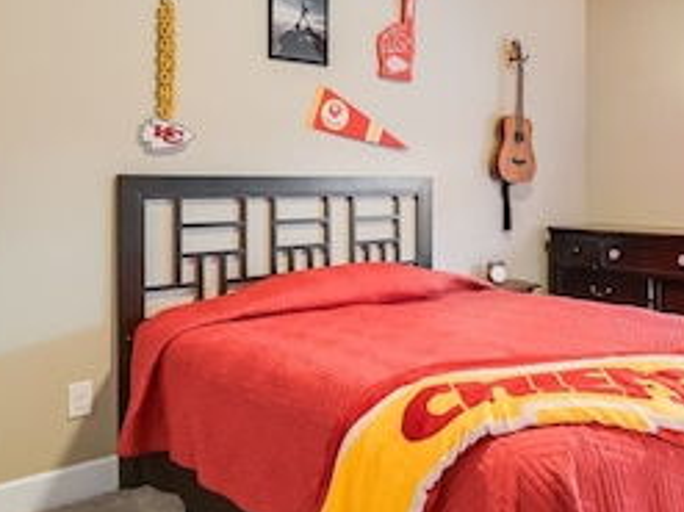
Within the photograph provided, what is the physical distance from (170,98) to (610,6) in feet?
9.30

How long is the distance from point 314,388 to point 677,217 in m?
2.93

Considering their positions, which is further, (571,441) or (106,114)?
(106,114)

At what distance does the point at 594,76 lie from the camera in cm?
434

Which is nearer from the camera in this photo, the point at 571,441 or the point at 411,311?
the point at 571,441

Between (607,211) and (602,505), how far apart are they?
330 centimetres

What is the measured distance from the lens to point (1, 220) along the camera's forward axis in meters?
2.70

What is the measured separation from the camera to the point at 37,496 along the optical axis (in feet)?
9.34

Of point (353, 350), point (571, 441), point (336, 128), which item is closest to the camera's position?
point (571, 441)

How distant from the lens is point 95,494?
2951mm

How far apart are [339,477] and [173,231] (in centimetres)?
160

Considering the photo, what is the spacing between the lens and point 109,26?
2.80 meters

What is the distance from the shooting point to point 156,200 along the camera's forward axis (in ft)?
9.71

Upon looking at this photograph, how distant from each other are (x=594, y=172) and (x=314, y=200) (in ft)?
6.81

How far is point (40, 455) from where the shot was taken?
9.37ft

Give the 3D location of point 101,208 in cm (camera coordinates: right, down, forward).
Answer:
(-84, -19, 286)

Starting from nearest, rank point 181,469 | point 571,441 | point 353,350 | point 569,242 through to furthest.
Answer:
1. point 571,441
2. point 353,350
3. point 181,469
4. point 569,242

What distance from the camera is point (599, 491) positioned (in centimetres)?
138

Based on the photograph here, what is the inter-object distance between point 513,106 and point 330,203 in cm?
138

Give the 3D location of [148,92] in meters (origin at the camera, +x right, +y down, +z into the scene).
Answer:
(-0.70, -0.64, 2.90)

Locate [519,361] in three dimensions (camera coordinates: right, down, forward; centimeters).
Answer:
(49, 28, 191)

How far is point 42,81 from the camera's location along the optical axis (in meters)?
2.72

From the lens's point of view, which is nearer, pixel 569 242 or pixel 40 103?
pixel 40 103
